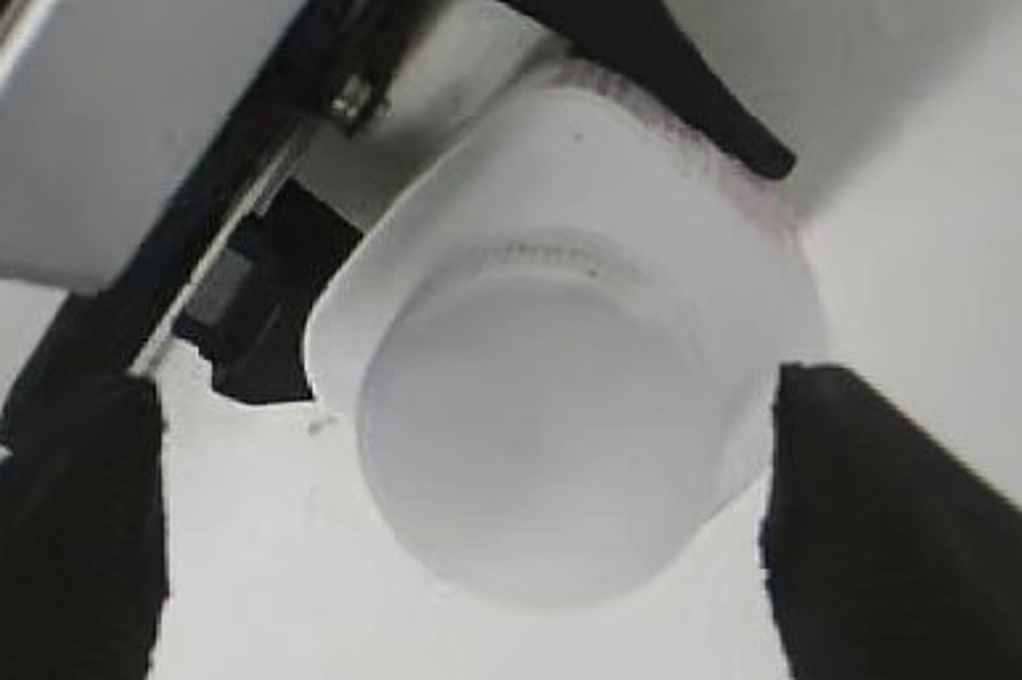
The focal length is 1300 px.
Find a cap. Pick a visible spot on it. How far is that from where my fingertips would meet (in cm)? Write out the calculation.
Where the fingertips would meet: pixel (473, 467), depth ≈ 12.1 cm
Cap: pixel (546, 443), depth ≈ 13.4 cm
Ahead = object depth − fingertip depth = 13.4 − 12.1 = 1.3 cm
Right of the fingertips ≈ 0.7 cm
Down from the fingertips ≈ 0.0 cm
Total distance = √(ahead² + right² + down²) = √(1.3² + 0.7² + 0.0²) = 1.5 cm
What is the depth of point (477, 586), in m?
0.138
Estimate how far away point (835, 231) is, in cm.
24.8
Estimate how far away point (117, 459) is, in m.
0.104
